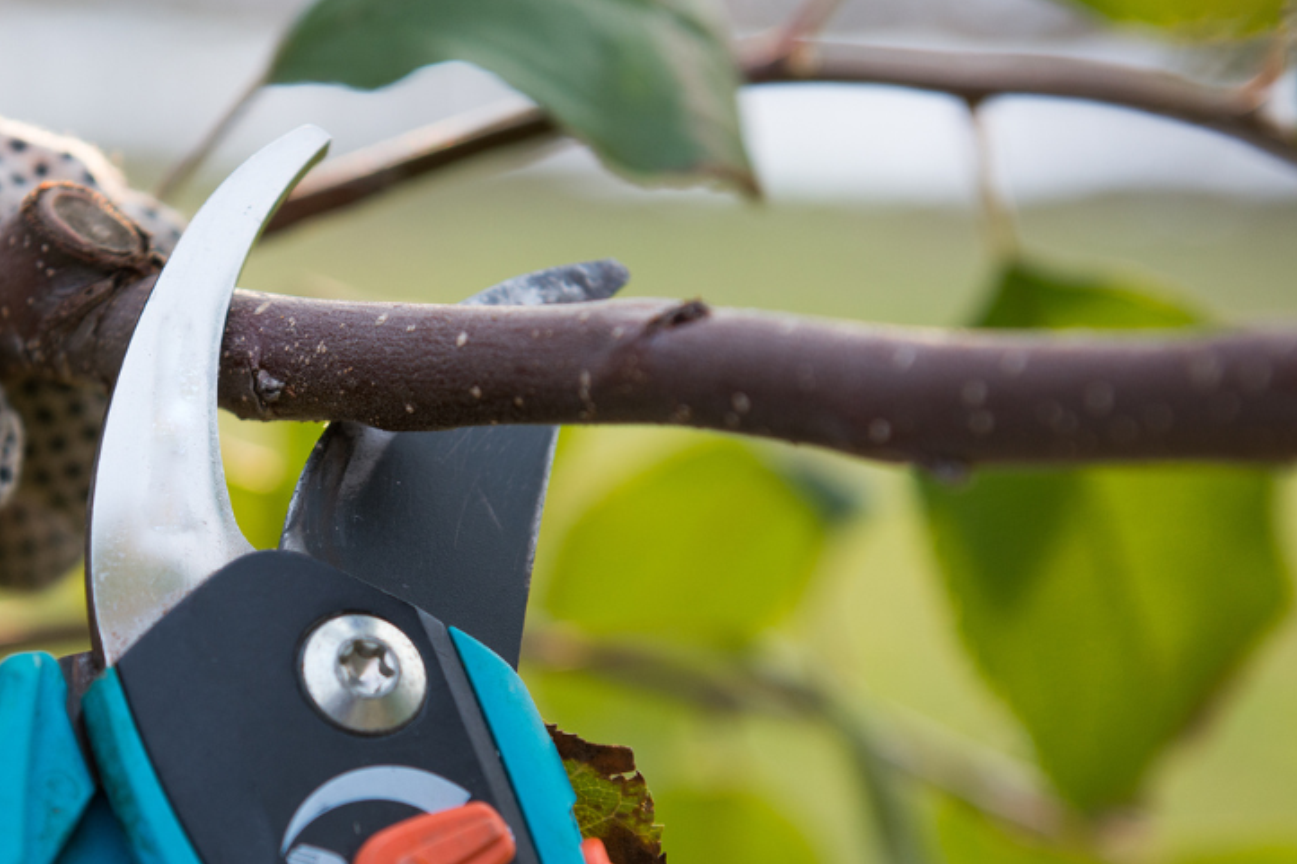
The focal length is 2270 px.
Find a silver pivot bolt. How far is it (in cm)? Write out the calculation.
Location: (361, 672)
Edges: (306, 636), (419, 708)
Apparent size = √((419 - 306)² + (708 - 636)²) = 134 px
Actual size ≈ 1.5 cm
Distance from the camera = focal length × actual size / apparent size = 2270 × 1.5 / 134 = 25.4 cm
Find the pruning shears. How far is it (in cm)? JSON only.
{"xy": [238, 708], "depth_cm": 25.1}
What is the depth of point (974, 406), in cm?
22.5
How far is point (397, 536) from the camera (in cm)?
28.7
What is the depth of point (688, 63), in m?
0.364
